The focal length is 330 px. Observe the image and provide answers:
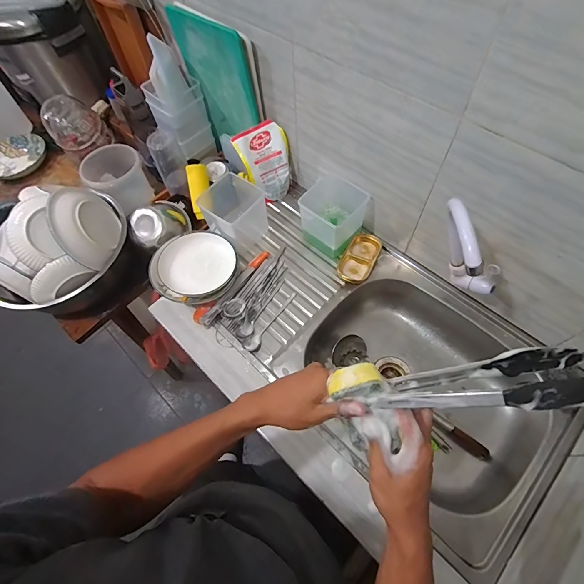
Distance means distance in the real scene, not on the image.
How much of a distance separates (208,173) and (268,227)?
0.813 ft

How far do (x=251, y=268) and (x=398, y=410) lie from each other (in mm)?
592

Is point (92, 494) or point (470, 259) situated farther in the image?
point (470, 259)

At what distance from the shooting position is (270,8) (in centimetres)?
66.7

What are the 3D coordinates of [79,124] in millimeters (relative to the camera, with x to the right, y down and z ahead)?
(-698, -549, 1082)

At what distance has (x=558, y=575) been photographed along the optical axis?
473 millimetres

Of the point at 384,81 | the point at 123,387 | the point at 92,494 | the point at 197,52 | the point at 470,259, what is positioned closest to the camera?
the point at 92,494

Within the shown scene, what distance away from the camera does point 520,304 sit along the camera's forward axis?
0.71 meters

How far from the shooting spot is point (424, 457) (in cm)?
36.4

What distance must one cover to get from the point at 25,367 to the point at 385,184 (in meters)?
1.88

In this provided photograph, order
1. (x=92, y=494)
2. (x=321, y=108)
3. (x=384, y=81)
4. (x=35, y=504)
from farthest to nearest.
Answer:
(x=321, y=108), (x=384, y=81), (x=92, y=494), (x=35, y=504)

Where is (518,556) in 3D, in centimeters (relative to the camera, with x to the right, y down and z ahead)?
(38.9, 45.4, 56.6)

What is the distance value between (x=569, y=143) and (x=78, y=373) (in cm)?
196.8

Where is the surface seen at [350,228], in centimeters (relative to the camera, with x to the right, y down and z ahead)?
(15.0, -16.4, 84.2)

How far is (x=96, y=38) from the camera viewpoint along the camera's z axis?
1.19 m

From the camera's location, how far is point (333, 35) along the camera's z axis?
2.002 ft

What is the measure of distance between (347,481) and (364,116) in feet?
2.43

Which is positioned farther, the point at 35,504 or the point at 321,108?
the point at 321,108

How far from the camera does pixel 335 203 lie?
3.071 feet

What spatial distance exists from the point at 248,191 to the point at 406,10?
1.884ft

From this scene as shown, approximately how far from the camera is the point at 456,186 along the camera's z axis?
64.2cm

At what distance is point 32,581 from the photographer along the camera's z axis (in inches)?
8.43
